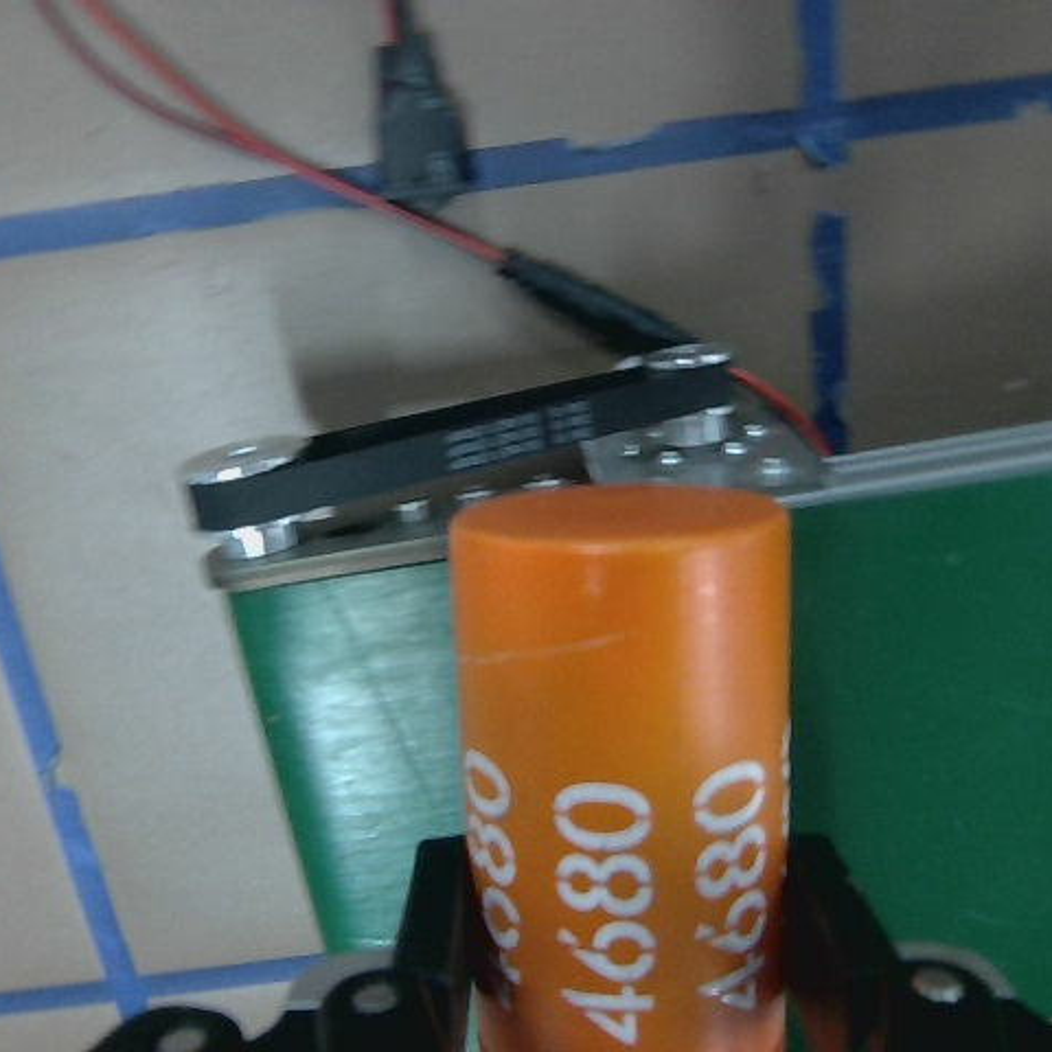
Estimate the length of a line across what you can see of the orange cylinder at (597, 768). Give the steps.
True size: about 4.4 cm
Opposite edges: (465, 768), (790, 768)
Size in the image = 790 - 465 = 325 px
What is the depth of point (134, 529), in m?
0.286
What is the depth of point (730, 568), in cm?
12.4
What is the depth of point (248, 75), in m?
0.247
